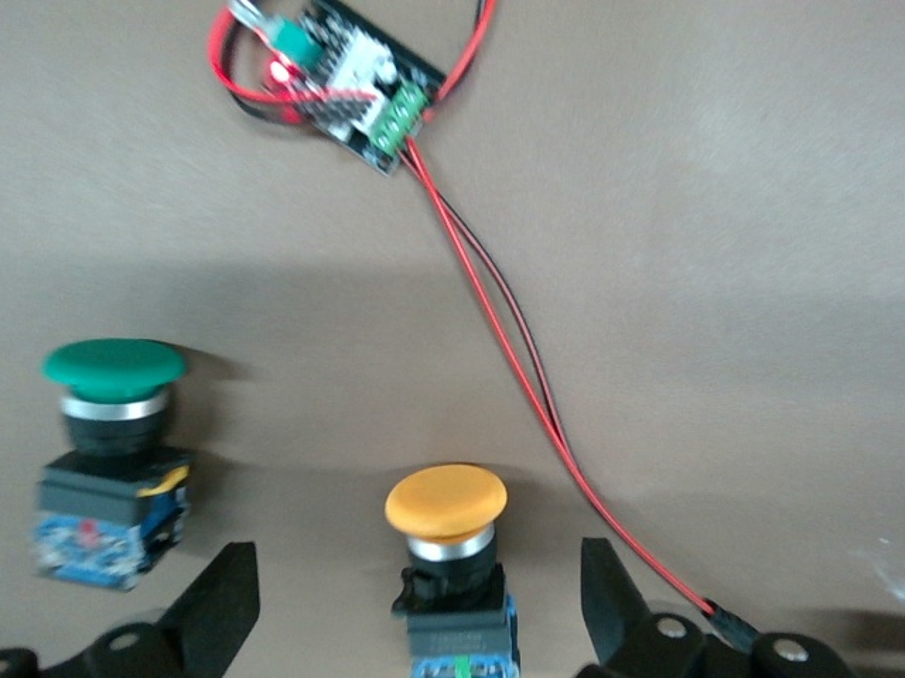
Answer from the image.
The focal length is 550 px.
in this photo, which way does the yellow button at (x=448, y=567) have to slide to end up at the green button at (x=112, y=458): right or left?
Left.

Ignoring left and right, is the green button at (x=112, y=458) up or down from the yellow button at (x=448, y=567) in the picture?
Up.

